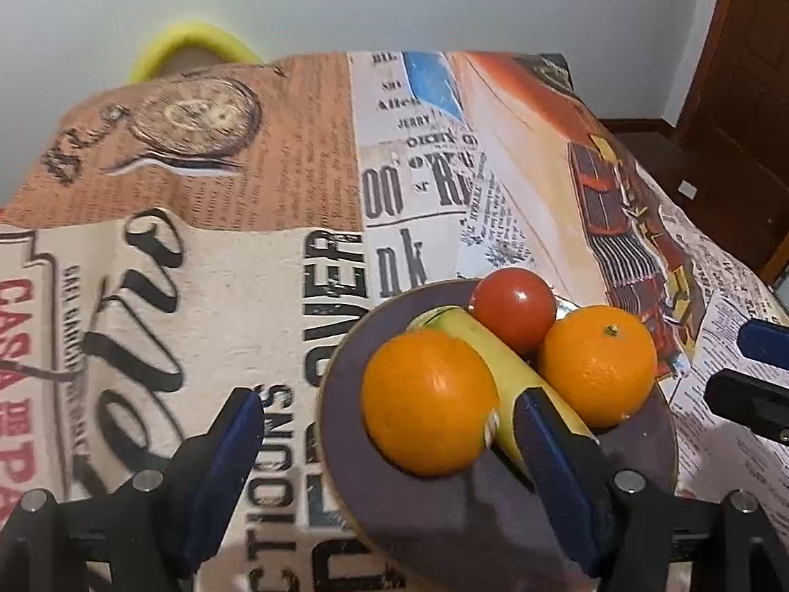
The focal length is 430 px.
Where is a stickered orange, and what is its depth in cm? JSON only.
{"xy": [430, 395], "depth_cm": 16.4}
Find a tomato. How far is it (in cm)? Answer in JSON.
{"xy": [512, 303], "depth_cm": 22.1}
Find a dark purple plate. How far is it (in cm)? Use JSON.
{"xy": [473, 530], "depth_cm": 16.5}
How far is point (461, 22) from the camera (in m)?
1.137
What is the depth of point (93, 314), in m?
0.214
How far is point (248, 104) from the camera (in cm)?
37.6
